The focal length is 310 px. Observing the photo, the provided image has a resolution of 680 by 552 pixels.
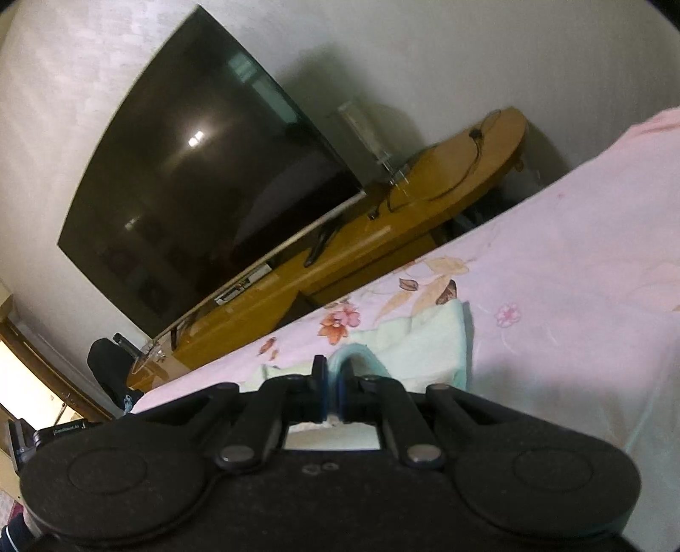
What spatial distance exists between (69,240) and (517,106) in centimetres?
178.4

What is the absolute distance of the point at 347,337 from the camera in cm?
36.7

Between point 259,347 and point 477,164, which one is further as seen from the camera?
point 477,164

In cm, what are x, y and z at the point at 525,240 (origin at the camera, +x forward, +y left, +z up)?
(27.8, -19.9, 5.0)

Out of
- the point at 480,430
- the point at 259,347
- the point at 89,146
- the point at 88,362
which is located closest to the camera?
the point at 480,430

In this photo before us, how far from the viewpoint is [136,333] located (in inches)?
68.75

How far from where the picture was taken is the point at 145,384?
1.302m

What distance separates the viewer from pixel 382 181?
0.885 metres

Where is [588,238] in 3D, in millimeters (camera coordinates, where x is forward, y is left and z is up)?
(218, -237, 47)

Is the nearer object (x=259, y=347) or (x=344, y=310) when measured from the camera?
(x=344, y=310)

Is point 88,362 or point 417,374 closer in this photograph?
point 417,374

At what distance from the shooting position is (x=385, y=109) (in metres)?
0.840

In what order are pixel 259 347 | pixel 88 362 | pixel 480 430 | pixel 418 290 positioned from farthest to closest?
1. pixel 88 362
2. pixel 259 347
3. pixel 418 290
4. pixel 480 430

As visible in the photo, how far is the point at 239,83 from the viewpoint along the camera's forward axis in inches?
25.07

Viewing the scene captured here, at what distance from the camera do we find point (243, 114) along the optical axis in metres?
0.688

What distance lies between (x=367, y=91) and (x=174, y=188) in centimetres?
64.7

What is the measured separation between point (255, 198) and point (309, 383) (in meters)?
0.812

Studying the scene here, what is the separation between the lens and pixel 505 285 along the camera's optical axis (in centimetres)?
26.0

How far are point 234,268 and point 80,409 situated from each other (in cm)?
272.3

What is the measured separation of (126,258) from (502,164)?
4.127 ft

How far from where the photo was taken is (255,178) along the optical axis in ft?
2.625

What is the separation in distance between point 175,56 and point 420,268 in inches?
31.90

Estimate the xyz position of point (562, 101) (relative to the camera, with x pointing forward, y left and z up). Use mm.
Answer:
(672, -739, 601)
